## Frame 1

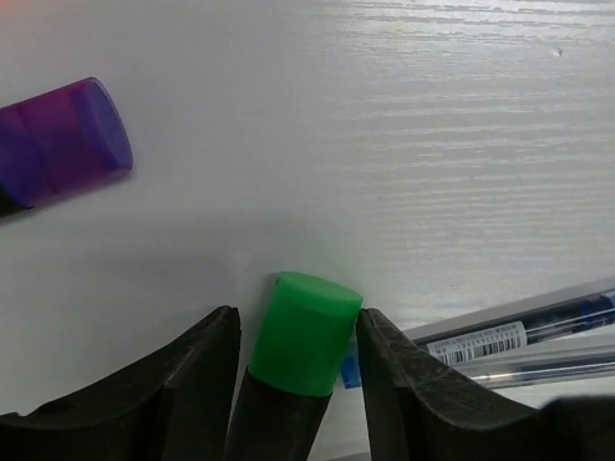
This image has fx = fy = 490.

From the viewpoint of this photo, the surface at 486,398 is 7.6 cm away.
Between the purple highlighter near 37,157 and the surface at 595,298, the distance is 16.4 cm.
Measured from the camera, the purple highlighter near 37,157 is 12.8 cm away.
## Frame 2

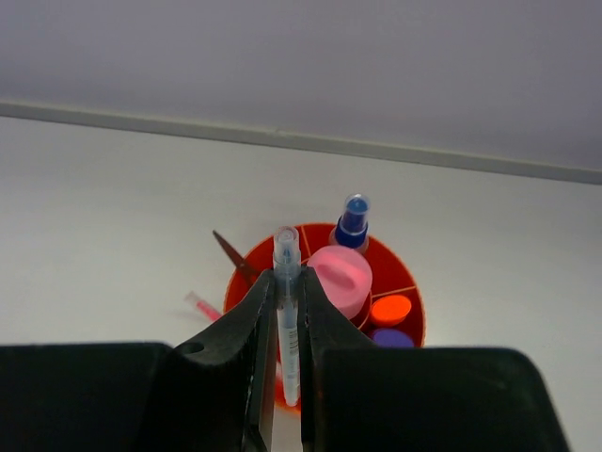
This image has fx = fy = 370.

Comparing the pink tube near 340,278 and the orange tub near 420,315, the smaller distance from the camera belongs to the pink tube.
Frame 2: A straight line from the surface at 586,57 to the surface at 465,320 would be 30.3 cm long.
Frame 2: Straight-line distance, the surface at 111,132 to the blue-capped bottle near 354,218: 39.7 cm.
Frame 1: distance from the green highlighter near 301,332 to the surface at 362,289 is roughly 2.5 cm
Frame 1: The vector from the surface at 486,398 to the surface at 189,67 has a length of 11.4 cm.
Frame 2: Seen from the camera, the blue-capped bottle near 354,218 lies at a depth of 24.8 cm.
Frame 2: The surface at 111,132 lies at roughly 49.1 cm from the camera.
